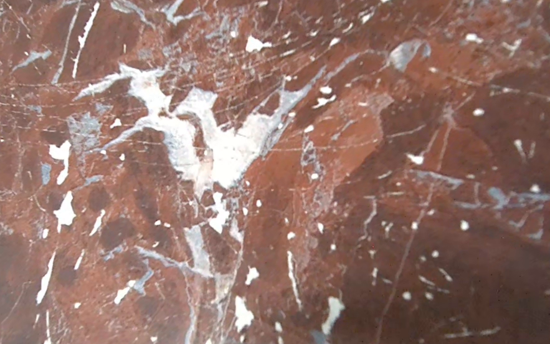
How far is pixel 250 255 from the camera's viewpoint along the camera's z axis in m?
0.135

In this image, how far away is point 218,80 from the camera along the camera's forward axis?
0.506ft

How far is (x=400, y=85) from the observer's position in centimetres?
13.4

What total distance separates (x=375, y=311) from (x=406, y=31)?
0.082 meters

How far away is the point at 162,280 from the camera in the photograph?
142 mm

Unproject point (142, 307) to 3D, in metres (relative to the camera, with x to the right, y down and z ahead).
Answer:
(-0.046, 0.044, 0.142)

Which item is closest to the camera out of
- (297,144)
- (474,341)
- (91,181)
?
(474,341)

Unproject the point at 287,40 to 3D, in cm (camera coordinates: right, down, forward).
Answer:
(0.4, -4.3, 15.0)

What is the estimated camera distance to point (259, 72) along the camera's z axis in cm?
15.0

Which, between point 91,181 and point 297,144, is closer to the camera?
point 297,144

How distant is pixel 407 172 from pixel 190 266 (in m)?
0.075

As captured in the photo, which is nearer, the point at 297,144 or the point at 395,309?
the point at 395,309

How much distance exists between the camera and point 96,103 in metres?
0.169

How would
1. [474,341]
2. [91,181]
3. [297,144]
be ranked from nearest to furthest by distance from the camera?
[474,341]
[297,144]
[91,181]

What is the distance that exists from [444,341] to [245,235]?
0.064 m

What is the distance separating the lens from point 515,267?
0.373 ft

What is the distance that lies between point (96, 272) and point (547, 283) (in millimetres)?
142

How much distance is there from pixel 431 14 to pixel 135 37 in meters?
0.111

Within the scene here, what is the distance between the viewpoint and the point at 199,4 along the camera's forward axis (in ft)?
0.542

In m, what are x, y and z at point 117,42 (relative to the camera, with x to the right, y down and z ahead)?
(-0.066, -0.050, 0.173)

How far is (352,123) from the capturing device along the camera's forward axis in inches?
5.35

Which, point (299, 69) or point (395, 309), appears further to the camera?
point (299, 69)
